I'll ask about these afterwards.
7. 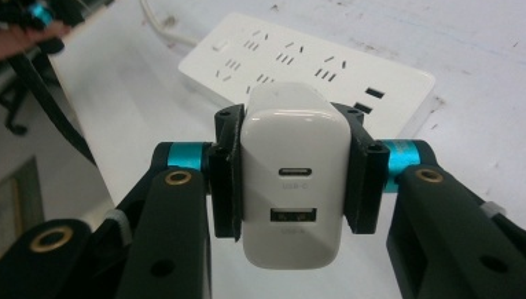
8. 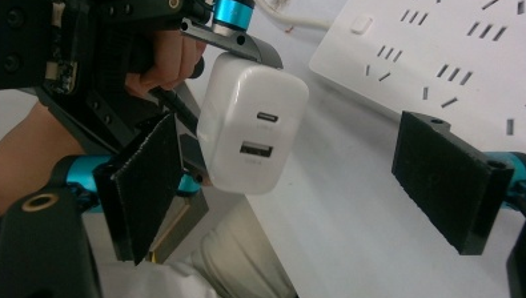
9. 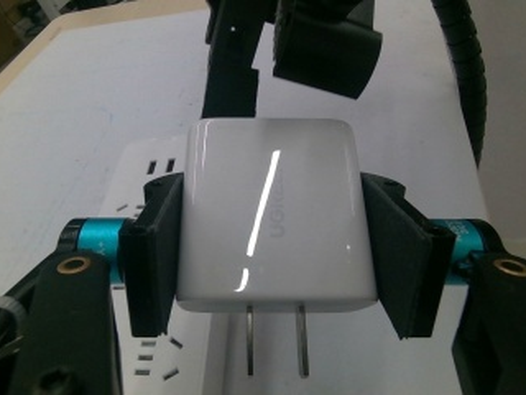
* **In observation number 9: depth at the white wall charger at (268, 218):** 7.8 centimetres.
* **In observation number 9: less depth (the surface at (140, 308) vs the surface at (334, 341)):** The surface at (140, 308).
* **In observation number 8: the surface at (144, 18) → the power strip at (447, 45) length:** 15.6 centimetres.
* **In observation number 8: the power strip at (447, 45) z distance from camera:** 15.5 centimetres.
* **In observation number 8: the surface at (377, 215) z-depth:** 18.5 centimetres.
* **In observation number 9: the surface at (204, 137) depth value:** 8.7 centimetres.
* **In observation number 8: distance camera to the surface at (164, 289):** 40.0 centimetres.
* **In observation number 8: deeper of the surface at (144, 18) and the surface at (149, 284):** The surface at (149, 284).
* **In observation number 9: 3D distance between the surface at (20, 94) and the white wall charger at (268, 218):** 47.1 centimetres.
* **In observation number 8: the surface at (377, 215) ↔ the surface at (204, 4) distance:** 15.7 centimetres.
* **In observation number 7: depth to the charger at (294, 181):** 8.8 centimetres.
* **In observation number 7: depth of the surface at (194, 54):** 29.5 centimetres.
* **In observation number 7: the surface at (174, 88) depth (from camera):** 32.8 centimetres.
